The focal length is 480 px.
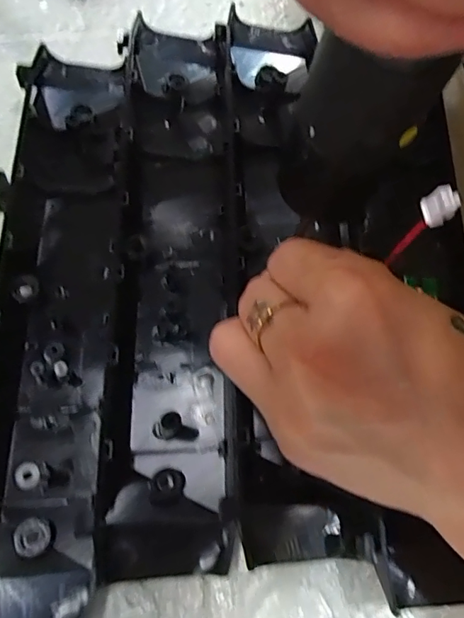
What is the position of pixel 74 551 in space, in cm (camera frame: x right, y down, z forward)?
(-5.9, 9.3, 19.0)

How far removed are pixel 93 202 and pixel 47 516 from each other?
0.482 ft

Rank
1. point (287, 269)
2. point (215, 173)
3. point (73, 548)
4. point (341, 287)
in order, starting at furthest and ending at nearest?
point (215, 173) → point (73, 548) → point (287, 269) → point (341, 287)

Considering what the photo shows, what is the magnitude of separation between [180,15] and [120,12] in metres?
0.04

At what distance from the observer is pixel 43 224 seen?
25.4 cm

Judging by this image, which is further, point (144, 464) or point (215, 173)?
point (215, 173)

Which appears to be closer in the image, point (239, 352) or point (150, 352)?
point (239, 352)

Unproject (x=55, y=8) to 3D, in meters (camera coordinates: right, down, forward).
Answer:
(-0.108, -0.188, 0.315)

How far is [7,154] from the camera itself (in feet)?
0.91

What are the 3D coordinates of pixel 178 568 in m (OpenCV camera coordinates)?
(-0.019, 0.098, 0.183)

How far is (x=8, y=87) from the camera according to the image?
0.29 meters

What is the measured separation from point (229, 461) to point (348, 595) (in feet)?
0.22

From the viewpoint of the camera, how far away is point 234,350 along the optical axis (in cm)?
15.9

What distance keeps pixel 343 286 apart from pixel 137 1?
0.27 meters

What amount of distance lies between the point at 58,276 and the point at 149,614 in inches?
6.07

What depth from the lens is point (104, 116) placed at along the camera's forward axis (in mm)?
271

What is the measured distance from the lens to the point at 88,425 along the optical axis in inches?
8.30

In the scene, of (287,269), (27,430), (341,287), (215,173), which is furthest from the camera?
(215,173)

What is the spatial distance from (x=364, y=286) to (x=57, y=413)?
0.15 meters

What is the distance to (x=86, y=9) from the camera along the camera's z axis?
1.027ft

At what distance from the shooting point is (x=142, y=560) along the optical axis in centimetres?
18.1

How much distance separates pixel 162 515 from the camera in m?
0.19
